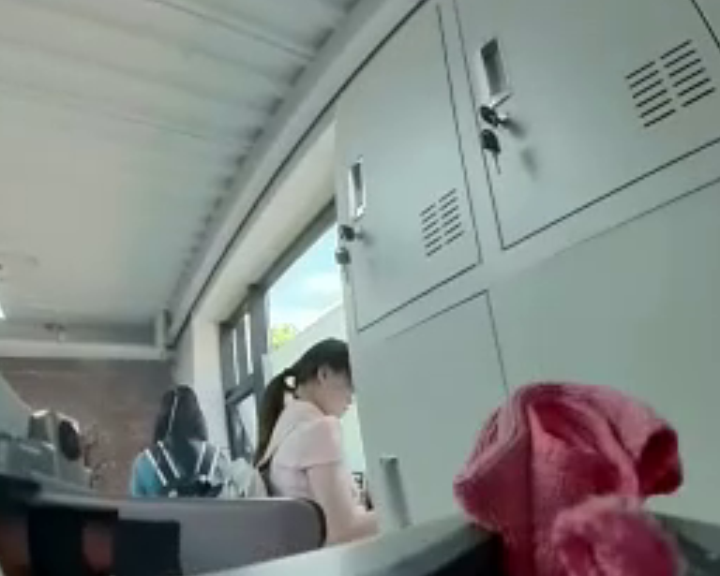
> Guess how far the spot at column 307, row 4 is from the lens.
1615 millimetres.
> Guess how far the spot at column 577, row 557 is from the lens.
65 millimetres.
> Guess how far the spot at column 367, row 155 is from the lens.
671 millimetres.
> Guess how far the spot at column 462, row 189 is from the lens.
470 millimetres.
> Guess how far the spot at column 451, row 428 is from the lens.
445 millimetres.
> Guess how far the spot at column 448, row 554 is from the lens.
73 millimetres.
